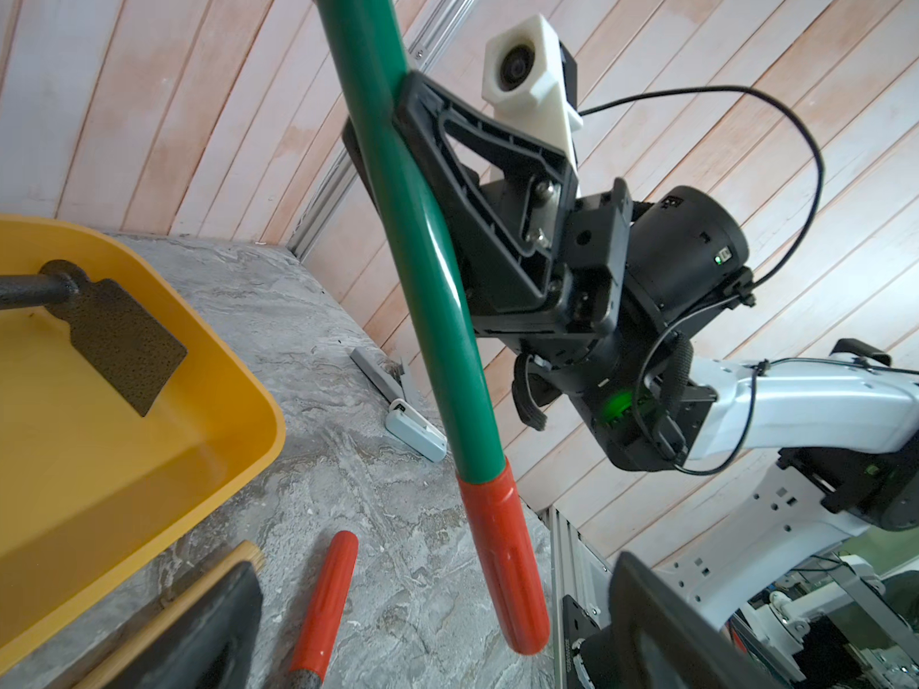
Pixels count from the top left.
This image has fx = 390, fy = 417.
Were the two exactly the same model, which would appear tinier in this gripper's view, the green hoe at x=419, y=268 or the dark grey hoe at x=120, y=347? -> the dark grey hoe
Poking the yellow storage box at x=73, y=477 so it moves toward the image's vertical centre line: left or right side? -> left
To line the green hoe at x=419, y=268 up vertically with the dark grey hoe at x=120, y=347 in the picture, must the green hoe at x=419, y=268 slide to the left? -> yes
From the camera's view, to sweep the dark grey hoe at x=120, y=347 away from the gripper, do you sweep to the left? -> yes
